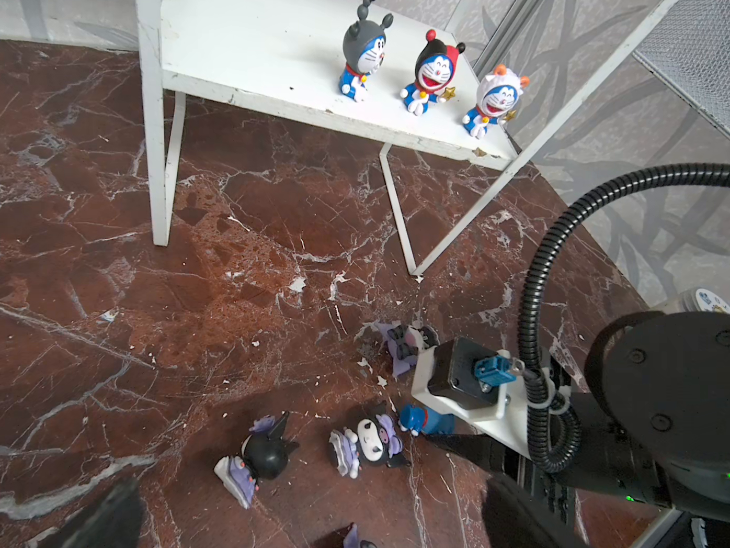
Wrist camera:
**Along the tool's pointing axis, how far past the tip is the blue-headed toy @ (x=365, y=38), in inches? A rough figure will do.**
roughly 8 in

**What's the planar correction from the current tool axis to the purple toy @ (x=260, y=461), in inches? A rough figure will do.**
left: 1 in, then down: 5 in

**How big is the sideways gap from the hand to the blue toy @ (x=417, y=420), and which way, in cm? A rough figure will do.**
right: 9 cm

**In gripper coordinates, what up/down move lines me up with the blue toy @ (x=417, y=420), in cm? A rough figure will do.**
down: 14 cm

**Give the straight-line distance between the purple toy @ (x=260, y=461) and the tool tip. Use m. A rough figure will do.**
roughly 0.17 m

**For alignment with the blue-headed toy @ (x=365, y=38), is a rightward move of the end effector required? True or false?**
true

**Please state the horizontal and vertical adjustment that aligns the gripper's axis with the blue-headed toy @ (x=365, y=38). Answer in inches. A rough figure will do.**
right: 1 in, then up: 5 in

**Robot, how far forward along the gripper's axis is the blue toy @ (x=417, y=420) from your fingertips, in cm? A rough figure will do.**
roughly 17 cm

